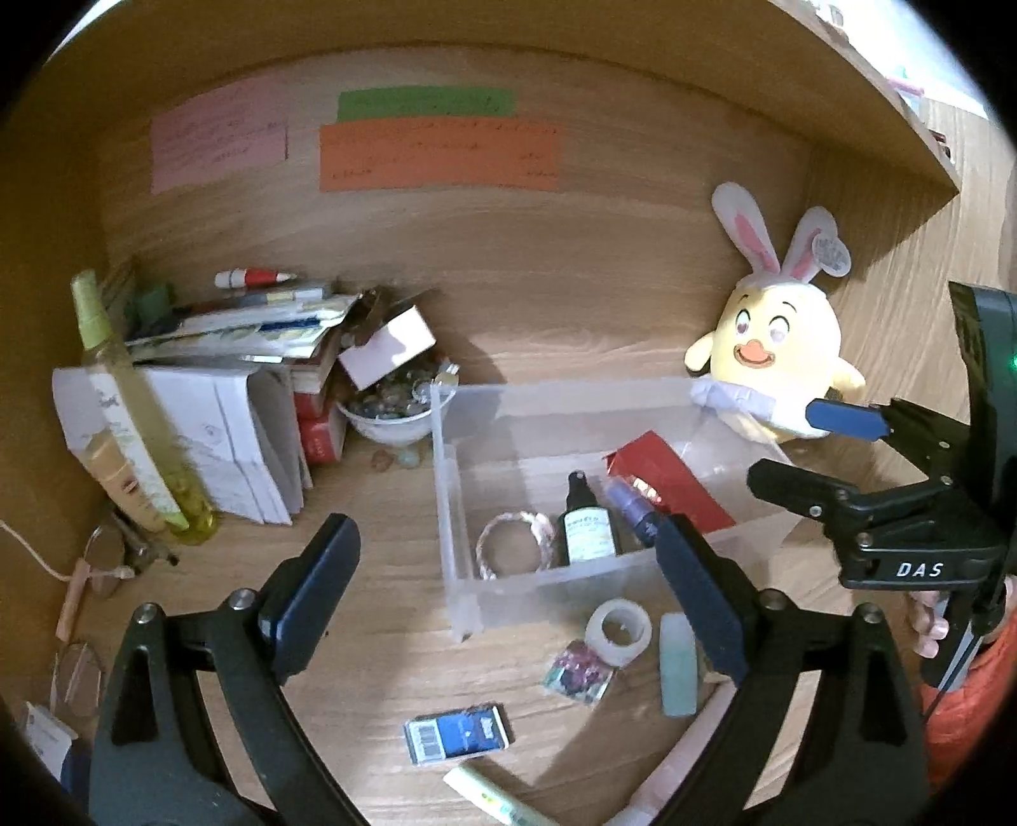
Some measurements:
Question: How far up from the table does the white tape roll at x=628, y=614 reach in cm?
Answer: It's 2.4 centimeters tall.

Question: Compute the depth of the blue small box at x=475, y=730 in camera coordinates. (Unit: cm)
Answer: Looks like 15.6 centimeters.

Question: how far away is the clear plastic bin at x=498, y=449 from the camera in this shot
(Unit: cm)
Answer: Maybe 32.7 centimeters.

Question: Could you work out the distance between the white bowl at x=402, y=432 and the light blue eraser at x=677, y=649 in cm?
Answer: They're about 25.1 centimeters apart.

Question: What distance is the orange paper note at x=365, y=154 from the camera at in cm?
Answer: About 25.5 centimeters from the camera.

